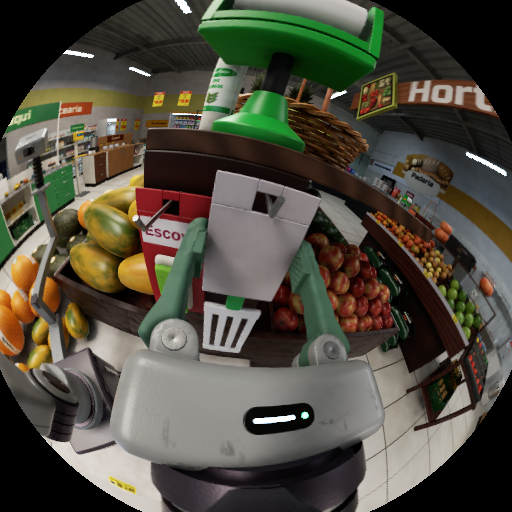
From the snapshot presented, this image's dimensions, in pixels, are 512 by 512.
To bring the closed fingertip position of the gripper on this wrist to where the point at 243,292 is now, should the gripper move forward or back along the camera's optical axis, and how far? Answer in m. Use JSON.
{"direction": "forward", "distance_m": 0.021}

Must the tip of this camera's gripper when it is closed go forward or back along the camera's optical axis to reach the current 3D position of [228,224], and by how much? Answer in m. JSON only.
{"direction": "back", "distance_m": 0.022}

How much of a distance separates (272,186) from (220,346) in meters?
0.260

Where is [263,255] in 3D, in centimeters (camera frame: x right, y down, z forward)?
(0.6, 0.0, 13.1)

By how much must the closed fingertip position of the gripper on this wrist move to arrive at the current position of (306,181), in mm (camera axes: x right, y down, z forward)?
(50, -59, 4)

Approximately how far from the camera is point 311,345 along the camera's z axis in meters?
0.065

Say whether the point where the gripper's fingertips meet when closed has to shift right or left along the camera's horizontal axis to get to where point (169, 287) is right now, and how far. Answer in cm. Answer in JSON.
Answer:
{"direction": "left", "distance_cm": 3.6}

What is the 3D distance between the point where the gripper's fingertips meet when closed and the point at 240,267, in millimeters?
20

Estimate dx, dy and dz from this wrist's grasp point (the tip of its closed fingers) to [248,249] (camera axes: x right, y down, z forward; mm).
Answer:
(-2, 4, -9)

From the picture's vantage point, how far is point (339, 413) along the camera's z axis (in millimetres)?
29

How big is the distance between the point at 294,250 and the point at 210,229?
0.065 metres

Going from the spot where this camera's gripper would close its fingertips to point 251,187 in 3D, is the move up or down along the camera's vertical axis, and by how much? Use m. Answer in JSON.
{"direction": "up", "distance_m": 0.033}

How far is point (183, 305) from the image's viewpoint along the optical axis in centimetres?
6.8

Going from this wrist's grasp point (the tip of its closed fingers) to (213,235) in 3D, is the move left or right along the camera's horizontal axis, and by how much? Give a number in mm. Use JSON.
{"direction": "left", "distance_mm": 27}

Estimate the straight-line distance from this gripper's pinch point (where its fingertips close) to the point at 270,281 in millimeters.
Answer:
38

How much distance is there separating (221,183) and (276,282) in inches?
3.76

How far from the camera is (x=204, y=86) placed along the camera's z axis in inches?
189.68

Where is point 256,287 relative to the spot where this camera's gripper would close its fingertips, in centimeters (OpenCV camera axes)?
(0.4, 3.8, 1.7)

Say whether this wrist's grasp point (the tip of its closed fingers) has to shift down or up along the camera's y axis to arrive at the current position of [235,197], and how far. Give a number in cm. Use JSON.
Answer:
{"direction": "up", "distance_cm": 2.8}

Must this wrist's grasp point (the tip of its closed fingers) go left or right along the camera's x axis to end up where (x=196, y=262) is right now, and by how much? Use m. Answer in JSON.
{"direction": "left", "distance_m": 0.032}
